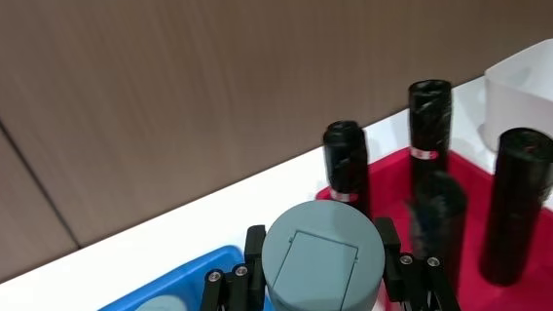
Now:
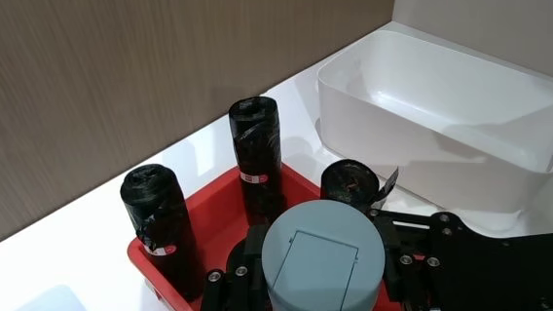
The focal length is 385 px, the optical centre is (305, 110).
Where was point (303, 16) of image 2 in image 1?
[468, 28]
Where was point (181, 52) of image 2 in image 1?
[358, 53]
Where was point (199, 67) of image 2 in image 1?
[371, 68]
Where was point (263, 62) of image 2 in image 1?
[427, 70]
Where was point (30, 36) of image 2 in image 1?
[257, 30]
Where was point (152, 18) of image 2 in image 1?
[339, 21]
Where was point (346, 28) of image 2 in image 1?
[512, 44]
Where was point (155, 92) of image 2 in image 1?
[334, 86]
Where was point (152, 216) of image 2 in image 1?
[346, 159]
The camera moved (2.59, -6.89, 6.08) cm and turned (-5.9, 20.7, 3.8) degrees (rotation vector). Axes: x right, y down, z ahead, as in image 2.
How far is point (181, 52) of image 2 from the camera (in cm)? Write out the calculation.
Same point in image 1: (358, 53)
Lens distortion: small
Without the rotation = (358, 53) rotated by (5.9, -20.7, -3.8) degrees = (211, 11)
Shift in y = 11 − 52 = -41 px
Pixels from centre = 11 − 110 = -99 px
Depth = (focal length × move down − pixels from centre × move ahead) ÷ shift = (385 × (-6.89) − (-99) × 6.08) ÷ (-41) = (-2652.65 − (-601.92)) ÷ (-41) = -2050.73 ÷ (-41) = 50.0 cm
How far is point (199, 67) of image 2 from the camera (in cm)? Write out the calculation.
Same point in image 1: (371, 68)
Lens distortion: small
Without the rotation = (371, 68) rotated by (5.9, -20.7, -3.8) degrees = (226, 27)
Shift in y = 27 − 67 = -40 px
Pixels from centre = 27 − 110 = -83 px
Depth = (focal length × move down − pixels from centre × move ahead) ÷ shift = (385 × (-6.89) − (-83) × 6.08) ÷ (-40) = (-2652.65 − (-504.64)) ÷ (-40) = -2148.01 ÷ (-40) = 53.7 cm
